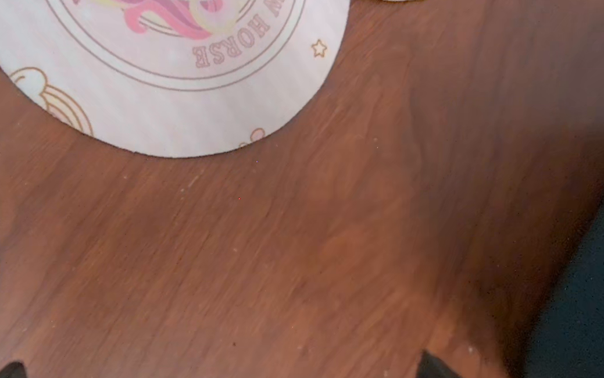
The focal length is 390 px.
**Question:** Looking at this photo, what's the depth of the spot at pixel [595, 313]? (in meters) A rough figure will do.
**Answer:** Estimated at 0.21 m.

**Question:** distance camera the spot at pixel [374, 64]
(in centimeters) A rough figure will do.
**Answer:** Its depth is about 20 cm.

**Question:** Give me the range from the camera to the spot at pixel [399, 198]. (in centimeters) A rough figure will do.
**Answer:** Estimated at 21 cm.

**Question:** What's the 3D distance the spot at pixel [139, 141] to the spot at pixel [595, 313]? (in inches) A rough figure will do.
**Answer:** They're about 9 in apart.

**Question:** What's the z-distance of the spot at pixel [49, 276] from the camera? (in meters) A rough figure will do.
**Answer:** Roughly 0.13 m.

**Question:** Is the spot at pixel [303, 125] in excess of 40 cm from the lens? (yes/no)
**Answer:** no

